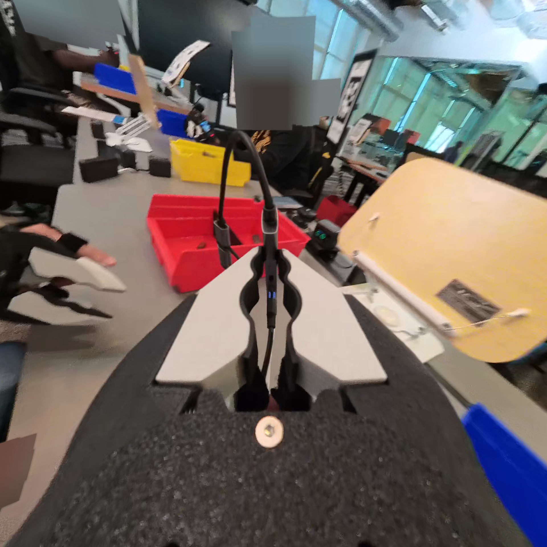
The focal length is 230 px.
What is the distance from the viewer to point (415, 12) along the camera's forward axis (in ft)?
14.544

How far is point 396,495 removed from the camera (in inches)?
1.61

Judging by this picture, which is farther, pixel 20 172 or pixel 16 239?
pixel 20 172

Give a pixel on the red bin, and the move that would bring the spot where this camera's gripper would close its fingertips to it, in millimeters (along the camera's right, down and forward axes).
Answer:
[189,251], offset (-131, -19, 209)

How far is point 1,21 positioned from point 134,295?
234.7 centimetres

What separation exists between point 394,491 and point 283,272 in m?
0.092

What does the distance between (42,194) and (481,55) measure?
6.115 meters

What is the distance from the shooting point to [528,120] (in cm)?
422.6

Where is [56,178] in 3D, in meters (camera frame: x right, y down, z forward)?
(-0.916, -0.402, 0.968)

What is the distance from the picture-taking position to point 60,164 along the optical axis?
1.074 metres

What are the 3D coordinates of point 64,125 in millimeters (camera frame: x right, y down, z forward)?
(-1469, -1040, 1615)

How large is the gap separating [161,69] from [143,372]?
4.065 meters

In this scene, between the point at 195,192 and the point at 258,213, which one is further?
the point at 195,192

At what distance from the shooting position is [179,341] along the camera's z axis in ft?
0.245

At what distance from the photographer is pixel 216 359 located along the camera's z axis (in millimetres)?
69

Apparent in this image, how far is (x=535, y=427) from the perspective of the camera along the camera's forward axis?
0.405 m

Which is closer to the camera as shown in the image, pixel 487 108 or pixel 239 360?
pixel 239 360

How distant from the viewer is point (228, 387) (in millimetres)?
70

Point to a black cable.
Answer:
(271, 284)
